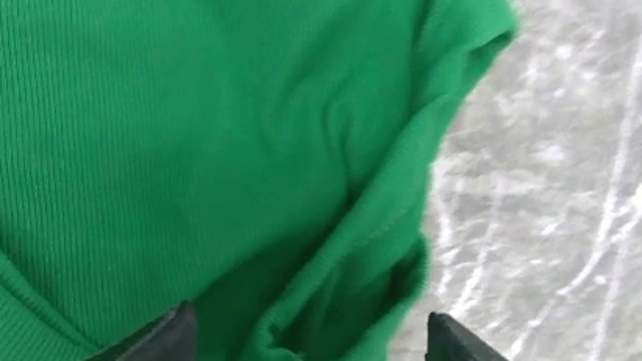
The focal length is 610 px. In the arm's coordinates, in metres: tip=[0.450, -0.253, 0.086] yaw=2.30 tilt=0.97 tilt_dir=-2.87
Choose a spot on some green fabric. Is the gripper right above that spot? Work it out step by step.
Green fabric: pixel (133, 94)
Going straight down, the gripper lands at: (220, 297)
Error right in the picture: about -0.026 m
Error up in the picture: about 0.062 m
Picture right, in the arm's axes = (cos(yaw), sin(yaw)) = (cos(2.30), sin(2.30)) = (-0.666, 0.746)
Picture up, in the arm's axes = (-sin(yaw), cos(yaw)) = (-0.746, -0.666)
Move = error right * picture right + error up * picture up = -0.026 * (-0.666, 0.746) + 0.062 * (-0.746, -0.666) = (-0.029, -0.061) m
New position = tip + move = (0.450, -0.253) + (-0.029, -0.061) = (0.421, -0.314) m
Length of the move = sqrt((-0.029)^2 + (-0.061)^2) = 0.068 m
Lined up (within 0.02 m)? 0.068 >= 0.02, so no
